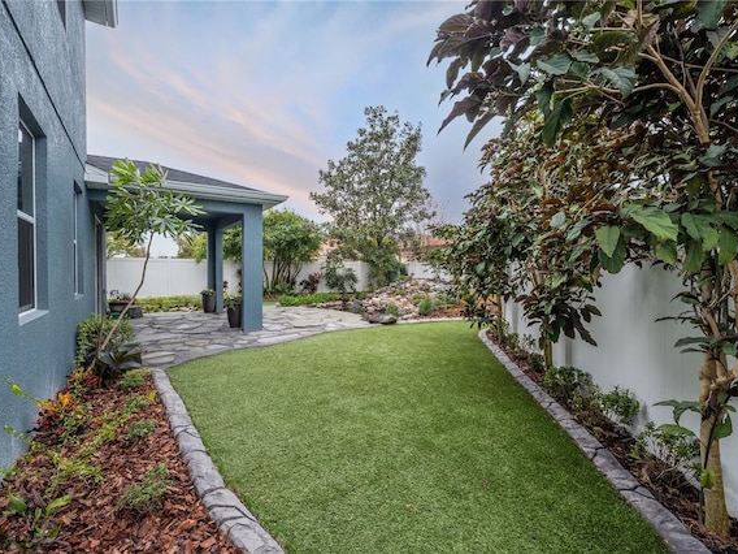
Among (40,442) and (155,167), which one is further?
(155,167)

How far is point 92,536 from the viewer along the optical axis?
2.04 meters

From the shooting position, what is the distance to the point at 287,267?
679 inches

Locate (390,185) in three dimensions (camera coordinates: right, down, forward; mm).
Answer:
(1003, -4403, 17963)

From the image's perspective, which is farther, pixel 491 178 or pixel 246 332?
pixel 246 332

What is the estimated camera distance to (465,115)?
2175mm

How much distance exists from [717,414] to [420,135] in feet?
58.6

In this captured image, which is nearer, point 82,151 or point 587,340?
point 587,340

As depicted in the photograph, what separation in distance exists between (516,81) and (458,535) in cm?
255

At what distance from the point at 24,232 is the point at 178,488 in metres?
2.65

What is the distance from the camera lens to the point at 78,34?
5499 millimetres

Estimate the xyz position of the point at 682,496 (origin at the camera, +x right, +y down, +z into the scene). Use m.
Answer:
(2.05, 1.44, 2.52)

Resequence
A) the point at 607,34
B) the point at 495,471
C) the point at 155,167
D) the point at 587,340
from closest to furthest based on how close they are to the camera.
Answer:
the point at 607,34, the point at 495,471, the point at 587,340, the point at 155,167

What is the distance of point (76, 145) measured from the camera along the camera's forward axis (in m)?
5.27

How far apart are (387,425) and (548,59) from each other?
3061 millimetres

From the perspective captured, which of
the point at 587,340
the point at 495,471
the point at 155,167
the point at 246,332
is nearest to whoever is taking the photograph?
the point at 495,471

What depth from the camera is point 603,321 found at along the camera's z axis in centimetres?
373

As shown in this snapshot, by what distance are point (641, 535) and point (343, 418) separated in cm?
235

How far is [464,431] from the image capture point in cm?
343

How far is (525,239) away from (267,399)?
3.37 meters

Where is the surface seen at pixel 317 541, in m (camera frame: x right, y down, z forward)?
(-0.29, 1.46, 2.05)

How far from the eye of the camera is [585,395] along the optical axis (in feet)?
13.4

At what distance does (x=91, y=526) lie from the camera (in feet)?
6.93
